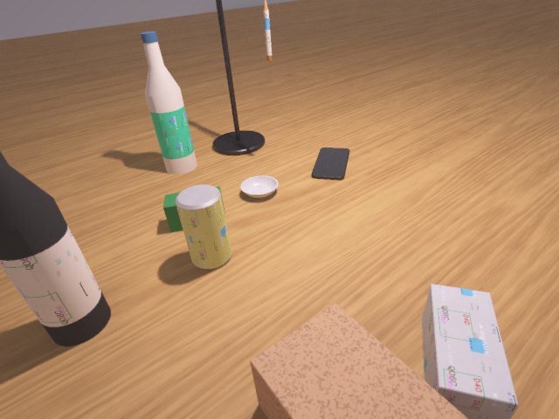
<question>Kindly provide the distance between the box located at (466, 353) and the bottle located at (168, 111). [centimeters] Format: JSON</question>
<answer>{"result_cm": 68.7}</answer>
<question>Distance from camera: which is greater, the spot at pixel (216, 40) or the box located at (466, 353)? Format: JSON</question>
<answer>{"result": "spot at pixel (216, 40)"}</answer>
<question>closest to cam between the can located at (204, 225) and the bottle located at (168, 111)? Format: JSON</question>
<answer>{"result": "can"}</answer>
